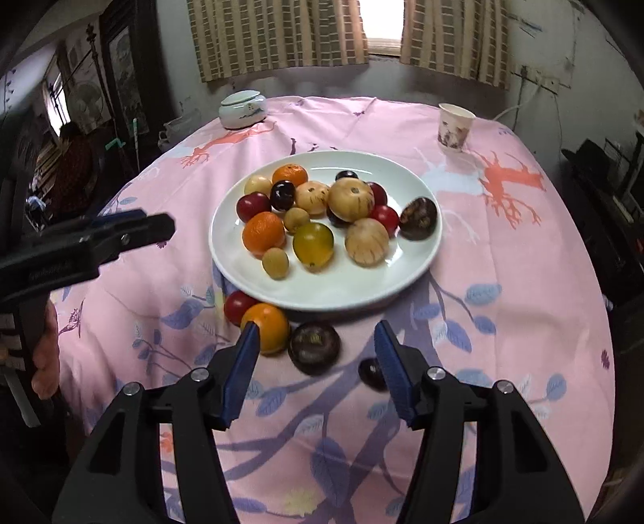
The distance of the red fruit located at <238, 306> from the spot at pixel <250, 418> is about 9cm.
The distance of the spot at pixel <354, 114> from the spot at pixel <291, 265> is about 47cm.
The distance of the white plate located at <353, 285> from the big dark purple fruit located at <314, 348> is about 7cm.
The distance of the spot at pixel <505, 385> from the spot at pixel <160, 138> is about 164cm.
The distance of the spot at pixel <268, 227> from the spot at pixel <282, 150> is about 26cm.
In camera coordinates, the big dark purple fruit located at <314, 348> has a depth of 18cm.
